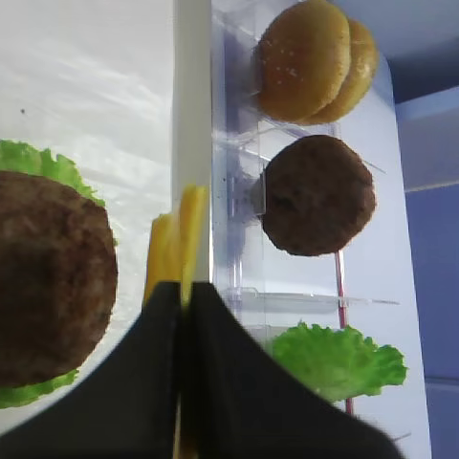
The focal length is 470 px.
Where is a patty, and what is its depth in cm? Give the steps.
Location: (10, 270)
Edges: (5, 386), (14, 172)
Apparent size = √((14 − 5)² + (386 − 172)²) = 214 px
Actual size ≈ 8.4 cm
Depth = focal length × actual size / apparent size = 470 × 8.4 / 214 = 18.4 cm
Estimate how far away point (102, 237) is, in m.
0.218
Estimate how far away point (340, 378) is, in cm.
30.3
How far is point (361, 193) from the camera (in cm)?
31.0
